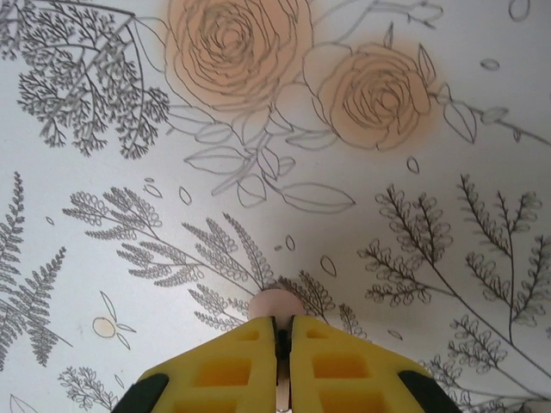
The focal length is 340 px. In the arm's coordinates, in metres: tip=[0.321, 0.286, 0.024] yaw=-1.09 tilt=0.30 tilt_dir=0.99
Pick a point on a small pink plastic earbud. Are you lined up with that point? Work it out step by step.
Small pink plastic earbud: pixel (275, 303)
Going straight down, the gripper lands at: (285, 319)
Error right in the picture ≈ -0.003 m
Error up in the picture ≈ 0.005 m
Picture right, in the arm's axes = (cos(yaw), sin(yaw)) = (cos(-1.09), sin(-1.09)) = (0.462, -0.887)
Picture up, in the arm's axes = (-sin(yaw), cos(yaw)) = (0.887, 0.462)
Move = error right × picture right + error up × picture up = -0.003 × (0.462, -0.887) + 0.005 × (0.887, 0.462) = (0.003, 0.005) m
Target = tip + move = (0.321, 0.286) + (0.003, 0.005) = (0.324, 0.291) m
Distance to move = √(0.003² + 0.005²) = 0.006 m
Lined up (within 0.02 m)? 0.006 < 0.02, so yes
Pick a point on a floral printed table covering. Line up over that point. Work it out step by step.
Floral printed table covering: pixel (258, 172)
Going straight down, the gripper lands at: (285, 319)
Error right in the picture ≈ -0.008 m
Error up in the picture ≈ 0.044 m
Picture right, in the arm's axes = (cos(yaw), sin(yaw)) = (cos(-1.09), sin(-1.09)) = (0.462, -0.887)
Picture up, in the arm's axes = (-sin(yaw), cos(yaw)) = (0.887, 0.462)
Move = error right × picture right + error up × picture up = -0.008 × (0.462, -0.887) + 0.044 × (0.887, 0.462) = (0.035, 0.027) m
Target = tip + move = (0.321, 0.286) + (0.035, 0.027) = (0.356, 0.313) m
Distance to move = √(0.035² + 0.027²) = 0.044 m
Lined up before moving (within 0.02 m)? 0.044 ≥ 0.02, so no
